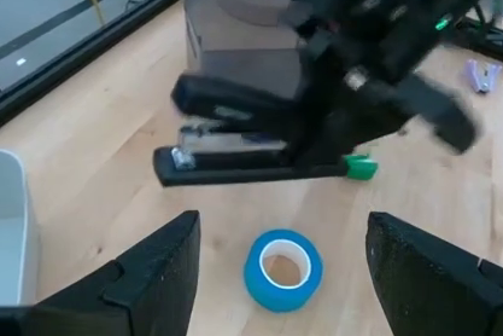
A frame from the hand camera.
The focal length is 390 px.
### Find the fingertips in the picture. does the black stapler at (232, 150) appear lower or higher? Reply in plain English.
The black stapler at (232, 150) is higher in the picture.

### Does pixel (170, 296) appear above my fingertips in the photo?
No.

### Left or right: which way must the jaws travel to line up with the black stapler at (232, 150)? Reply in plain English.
To line up with the black stapler at (232, 150), the gripper must shift left.

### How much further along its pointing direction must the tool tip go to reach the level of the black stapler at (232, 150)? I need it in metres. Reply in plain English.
The along-axis distance from the fingertips to the black stapler at (232, 150) works out to 0.166 m.

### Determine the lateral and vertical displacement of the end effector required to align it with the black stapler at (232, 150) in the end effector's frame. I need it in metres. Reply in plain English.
The in-plane displacement from the gripper axis to the black stapler at (232, 150) amounts to 0.019 m left and 0.036 m down.

